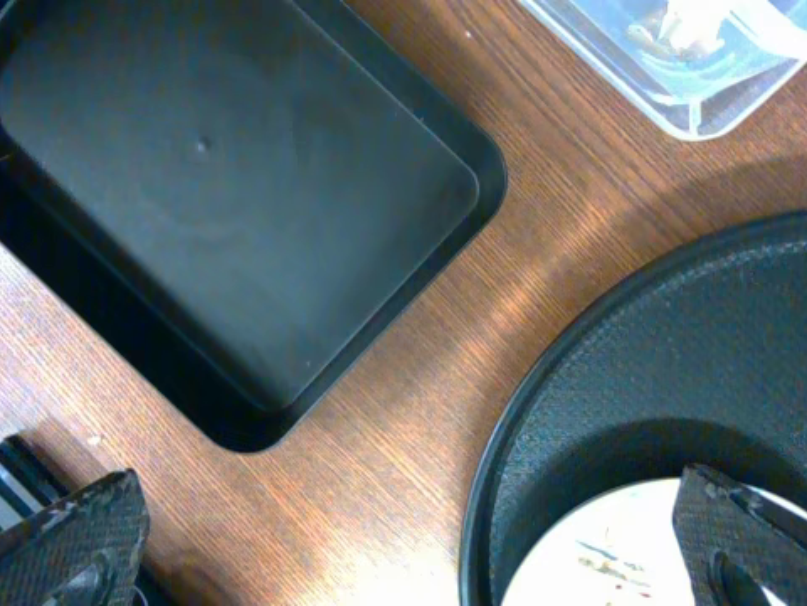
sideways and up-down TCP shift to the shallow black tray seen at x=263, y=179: 7.8 centimetres to the left, 0.6 centimetres up
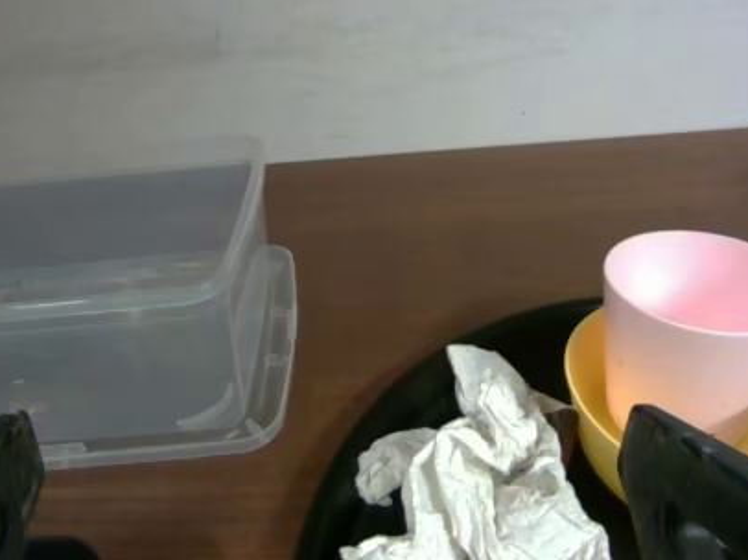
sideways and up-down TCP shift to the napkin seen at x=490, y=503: 5.9 centimetres to the right, 11.8 centimetres down
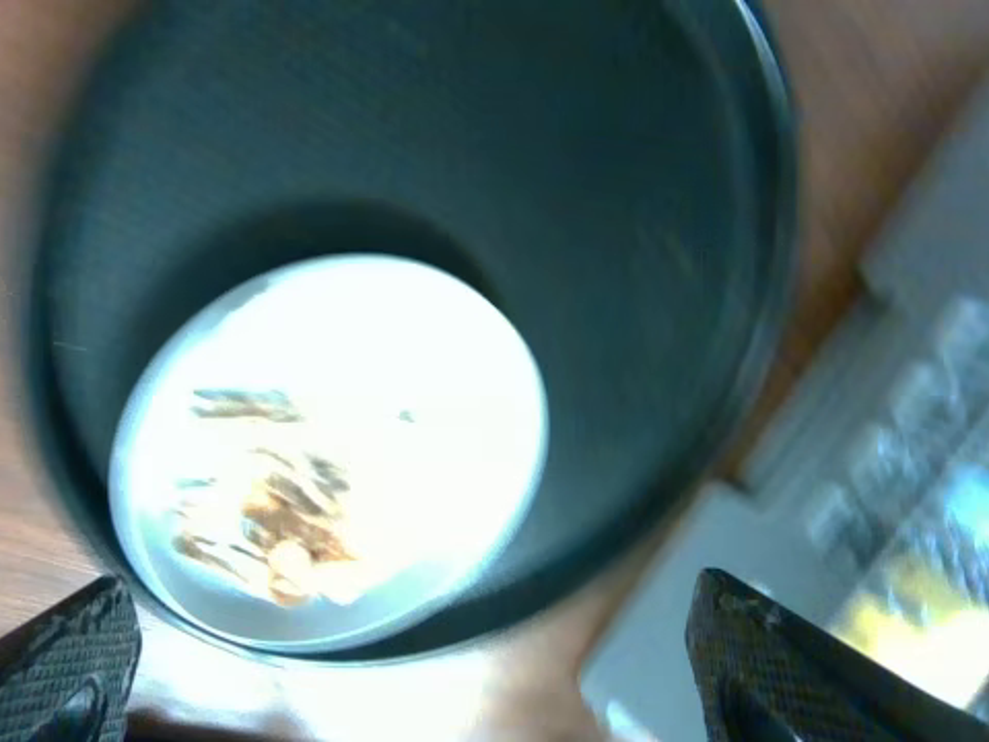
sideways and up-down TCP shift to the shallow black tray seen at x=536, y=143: 5.0 centimetres to the right, 3.5 centimetres up
